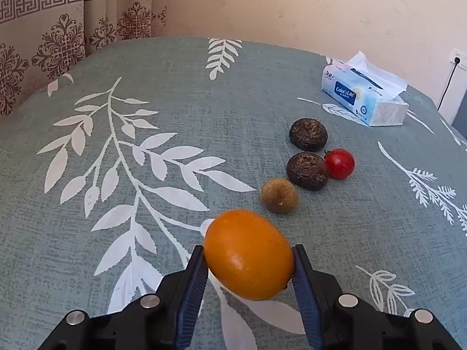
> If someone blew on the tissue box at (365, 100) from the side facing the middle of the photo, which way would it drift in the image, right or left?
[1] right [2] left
1
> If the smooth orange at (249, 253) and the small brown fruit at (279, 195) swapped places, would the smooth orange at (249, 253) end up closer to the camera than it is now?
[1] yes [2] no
2
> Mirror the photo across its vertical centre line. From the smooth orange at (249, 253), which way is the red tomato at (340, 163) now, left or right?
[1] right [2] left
2
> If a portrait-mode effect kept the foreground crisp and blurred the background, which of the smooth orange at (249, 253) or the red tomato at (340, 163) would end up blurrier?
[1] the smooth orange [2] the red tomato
2
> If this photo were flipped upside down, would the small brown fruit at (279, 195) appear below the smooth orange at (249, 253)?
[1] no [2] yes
2
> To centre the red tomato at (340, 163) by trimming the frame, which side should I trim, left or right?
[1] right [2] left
2
